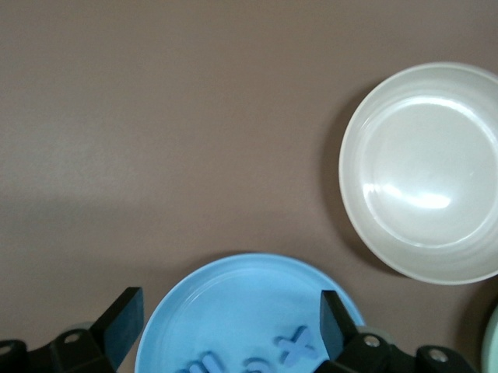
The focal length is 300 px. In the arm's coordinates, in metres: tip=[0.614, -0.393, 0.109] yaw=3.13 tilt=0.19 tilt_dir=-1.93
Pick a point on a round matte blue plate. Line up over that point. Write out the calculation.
Round matte blue plate: pixel (234, 292)
Going straight down, the gripper lands at: (232, 272)
Gap right in the picture: about 0.001 m
Gap up in the picture: about -0.019 m
Picture right, in the arm's axes = (cos(yaw), sin(yaw)) = (cos(3.13), sin(3.13)) = (-1.000, 0.012)
Picture up, in the arm's axes = (-sin(yaw), cos(yaw)) = (-0.012, -1.000)
Move = gap right * picture right + gap up * picture up = 0.001 * (-1.000, 0.012) + (-0.019) * (-0.012, -1.000) = (-0.001, 0.019) m
Target = tip + move = (0.614, -0.393) + (-0.001, 0.019) = (0.613, -0.374) m
Length of the move = sqrt((-0.001)^2 + 0.019^2) = 0.019 m
Lined up before moving (within 0.02 m)? 0.019 < 0.02, so yes
